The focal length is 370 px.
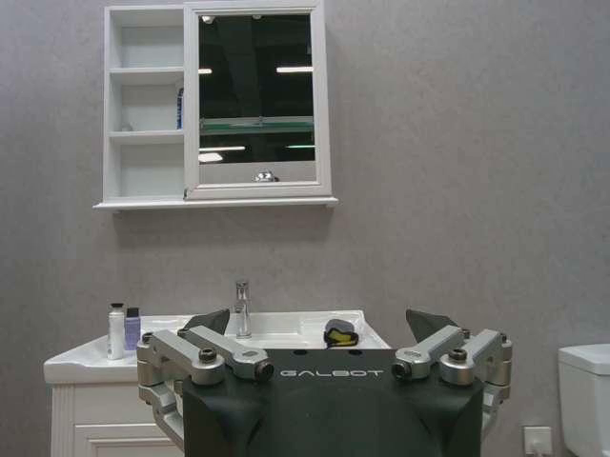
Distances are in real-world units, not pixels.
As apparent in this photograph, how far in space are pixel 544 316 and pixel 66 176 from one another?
69.44 inches

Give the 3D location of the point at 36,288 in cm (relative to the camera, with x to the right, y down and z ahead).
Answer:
(-92.1, 20.2, 129.0)

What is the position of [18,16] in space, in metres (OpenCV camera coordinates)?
(-1.028, -0.785, 1.351)

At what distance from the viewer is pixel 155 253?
4.265ft

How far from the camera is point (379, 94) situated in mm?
1340

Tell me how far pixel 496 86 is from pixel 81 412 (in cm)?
160.7

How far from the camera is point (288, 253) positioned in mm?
1304

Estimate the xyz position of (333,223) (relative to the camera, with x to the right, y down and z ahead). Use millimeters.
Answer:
(115, -28, 1312)

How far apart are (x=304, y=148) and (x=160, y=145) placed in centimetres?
52.1

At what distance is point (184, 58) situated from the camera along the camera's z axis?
123.2cm

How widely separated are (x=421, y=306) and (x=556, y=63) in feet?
3.338

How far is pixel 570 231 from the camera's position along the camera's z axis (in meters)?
1.313

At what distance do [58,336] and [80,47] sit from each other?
3.422 ft

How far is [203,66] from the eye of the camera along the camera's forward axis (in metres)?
1.248

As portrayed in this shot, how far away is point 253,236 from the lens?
4.286ft

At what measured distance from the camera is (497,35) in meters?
1.350

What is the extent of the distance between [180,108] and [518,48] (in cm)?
124.3

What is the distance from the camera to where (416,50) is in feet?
4.418
